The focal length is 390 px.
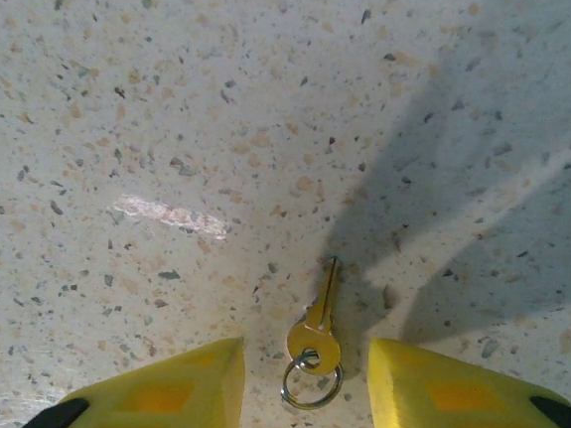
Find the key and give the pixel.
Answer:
[318, 314]

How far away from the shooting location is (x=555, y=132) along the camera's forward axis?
0.240 feet

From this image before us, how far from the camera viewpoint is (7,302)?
0.115 meters

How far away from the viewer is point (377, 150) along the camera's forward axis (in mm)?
81

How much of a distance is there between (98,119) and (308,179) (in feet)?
0.168

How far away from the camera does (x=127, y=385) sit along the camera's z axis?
0.231ft

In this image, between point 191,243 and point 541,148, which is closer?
point 541,148

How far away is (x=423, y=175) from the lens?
0.081 m

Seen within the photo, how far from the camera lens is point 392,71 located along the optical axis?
0.250 feet

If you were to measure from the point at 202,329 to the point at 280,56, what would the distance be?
0.231 feet

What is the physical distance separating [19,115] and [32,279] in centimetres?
4.5

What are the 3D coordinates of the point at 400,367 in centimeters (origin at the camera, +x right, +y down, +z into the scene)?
(2.2, 3.0, 7.4)

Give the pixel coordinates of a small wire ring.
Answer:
(313, 384)

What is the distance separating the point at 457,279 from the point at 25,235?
4.37 inches

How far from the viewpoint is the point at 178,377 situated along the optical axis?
0.073 meters

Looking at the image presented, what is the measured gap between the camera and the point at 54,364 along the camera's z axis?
11.8 cm

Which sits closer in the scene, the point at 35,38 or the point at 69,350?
the point at 35,38

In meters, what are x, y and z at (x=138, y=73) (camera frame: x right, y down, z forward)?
(-0.033, -0.031, 0.087)

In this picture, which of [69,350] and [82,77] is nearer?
[82,77]
